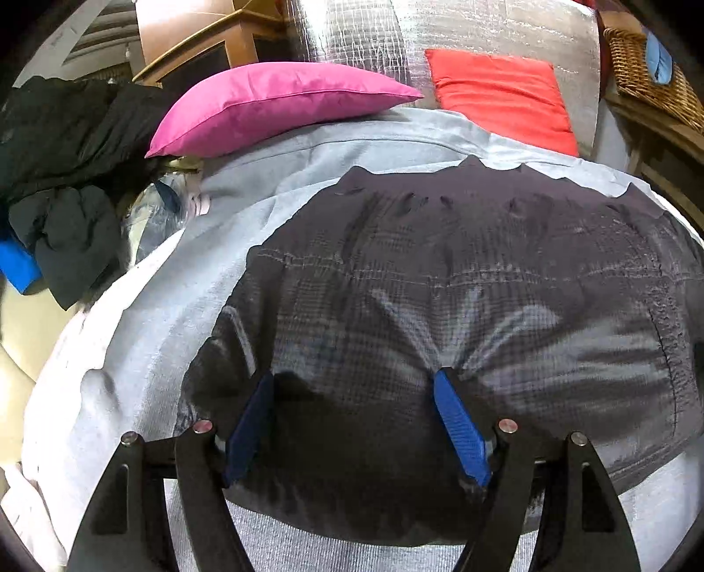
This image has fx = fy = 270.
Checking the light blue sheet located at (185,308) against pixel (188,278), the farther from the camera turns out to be pixel (188,278).
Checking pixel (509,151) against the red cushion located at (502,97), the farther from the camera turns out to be the red cushion located at (502,97).
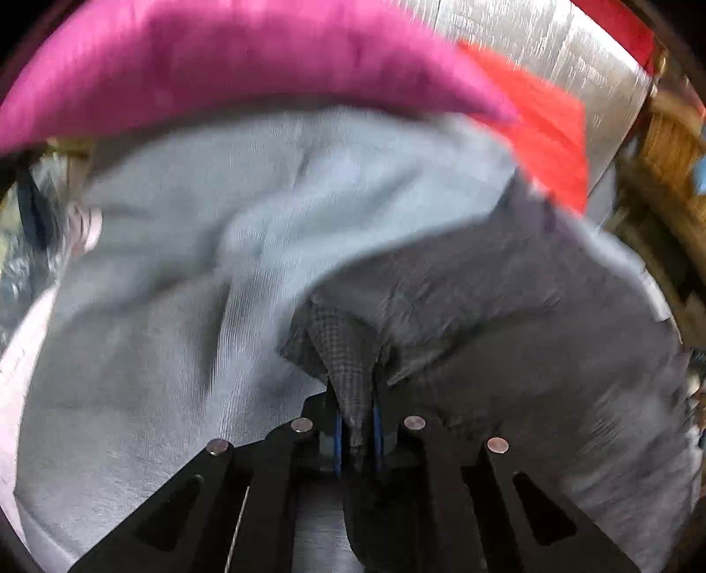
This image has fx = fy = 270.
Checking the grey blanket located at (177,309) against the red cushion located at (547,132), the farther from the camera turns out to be the red cushion.
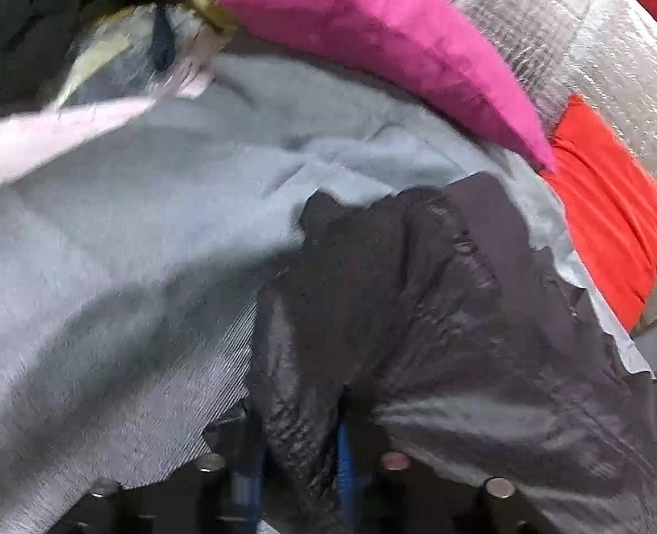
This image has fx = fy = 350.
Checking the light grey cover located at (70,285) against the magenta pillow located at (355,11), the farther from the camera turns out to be the magenta pillow.
